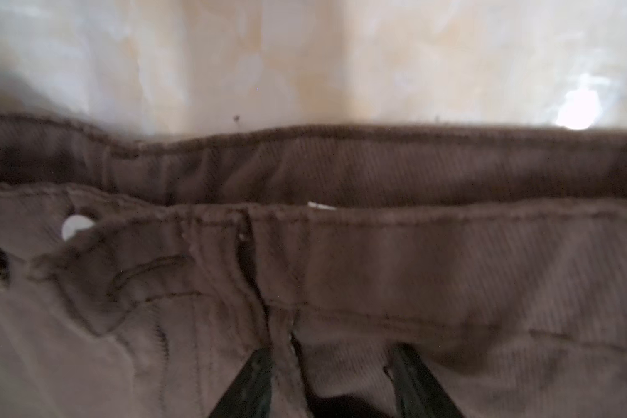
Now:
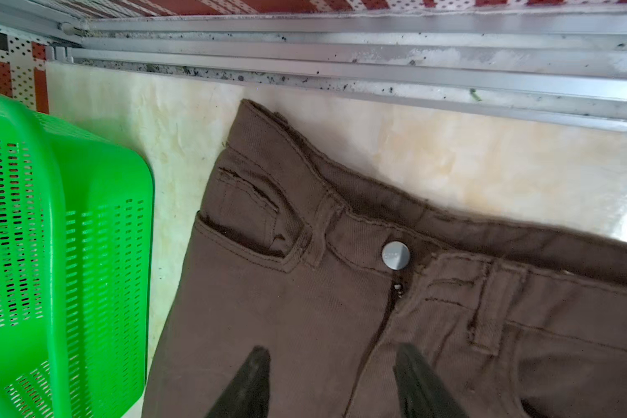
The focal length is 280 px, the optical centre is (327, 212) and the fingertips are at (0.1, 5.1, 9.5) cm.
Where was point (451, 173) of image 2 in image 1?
[262, 48]
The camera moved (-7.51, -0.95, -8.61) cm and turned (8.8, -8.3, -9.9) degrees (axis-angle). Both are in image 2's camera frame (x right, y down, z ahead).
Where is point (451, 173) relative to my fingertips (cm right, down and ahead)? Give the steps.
Same point in image 1: (262, 48)
Lens distortion: small
Corrected for the turn = (262, 48) rotated by (-8.8, 8.3, 9.9) degrees = (330, 99)
Disparity in x = 330 - 451 = -121 px
Pixels from centre = 330 - 327 = 3 px
Depth = (focal length * move right - pixels from centre * move ahead) / disparity = (280 * (-7.51) - 3 * (-8.61)) / (-121) = (-2102.8 - (-25.83)) / (-121) = -2076.97 / (-121) = 17.2 cm
Right of the camera ~ 7.5 cm
Down from the camera ~ -2.2 cm
From the fingertips = (right, down, depth) - fingertips = (7.5, -2.2, 17.2) - (0.1, 5.1, 9.5) = (7.4, -7.3, 7.7) cm
If I closed now, would that point be between the fingertips? no
